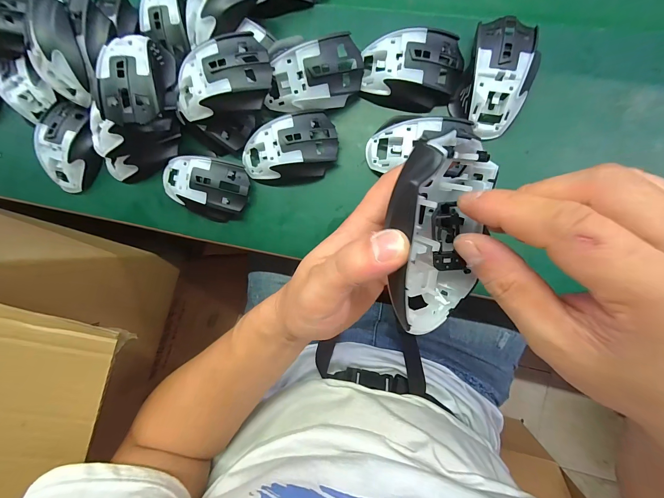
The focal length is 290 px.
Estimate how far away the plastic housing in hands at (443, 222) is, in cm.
16.5
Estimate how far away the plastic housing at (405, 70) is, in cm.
32.0
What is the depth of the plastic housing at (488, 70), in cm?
30.0
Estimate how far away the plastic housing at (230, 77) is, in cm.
30.6
